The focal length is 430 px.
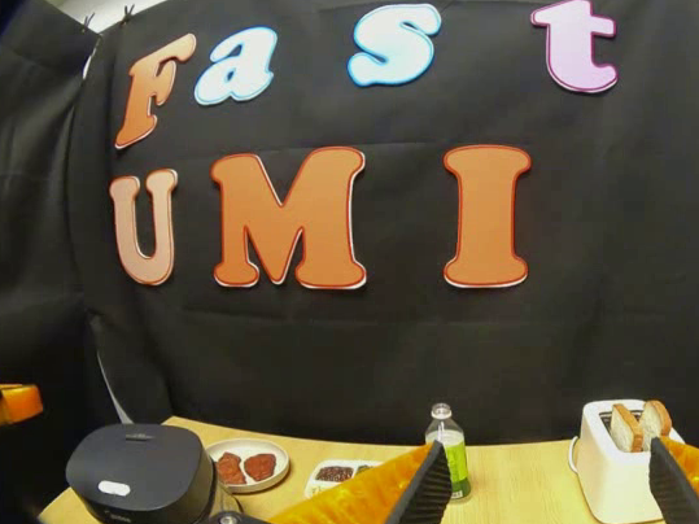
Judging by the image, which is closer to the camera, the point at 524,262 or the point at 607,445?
the point at 607,445

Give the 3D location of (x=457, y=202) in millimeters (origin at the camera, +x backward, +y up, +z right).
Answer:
(-789, 131, 207)

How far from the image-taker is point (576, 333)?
738 mm

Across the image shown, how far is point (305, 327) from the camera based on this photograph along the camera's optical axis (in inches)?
35.13

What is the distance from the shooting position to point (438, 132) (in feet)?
2.565

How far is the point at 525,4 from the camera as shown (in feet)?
2.345

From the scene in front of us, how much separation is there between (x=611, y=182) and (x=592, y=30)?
413mm

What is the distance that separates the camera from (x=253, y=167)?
0.887m

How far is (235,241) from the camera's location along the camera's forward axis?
91.7 centimetres

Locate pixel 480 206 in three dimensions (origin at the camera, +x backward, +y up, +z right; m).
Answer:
(-0.772, 0.122, 0.250)

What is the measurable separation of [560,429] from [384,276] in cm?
54.1

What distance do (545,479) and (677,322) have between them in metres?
0.481

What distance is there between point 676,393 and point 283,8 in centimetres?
141.5

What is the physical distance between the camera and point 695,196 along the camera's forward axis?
0.631m

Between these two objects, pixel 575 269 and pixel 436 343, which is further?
pixel 436 343

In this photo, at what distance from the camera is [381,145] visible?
31.92 inches

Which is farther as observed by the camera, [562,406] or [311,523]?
[562,406]

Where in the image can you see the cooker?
[140,480]
